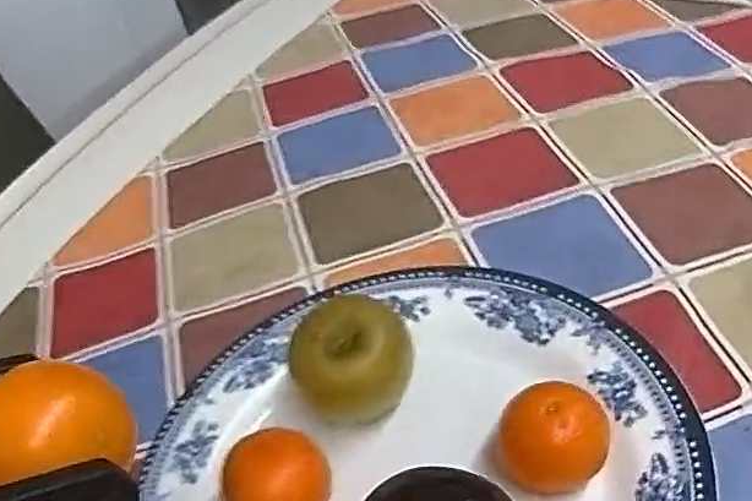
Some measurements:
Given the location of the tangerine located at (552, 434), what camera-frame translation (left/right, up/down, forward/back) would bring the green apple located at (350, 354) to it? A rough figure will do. 0.07m right / 0.03m down / 0.02m back.
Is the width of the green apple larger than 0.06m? No.
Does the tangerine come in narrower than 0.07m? Yes.
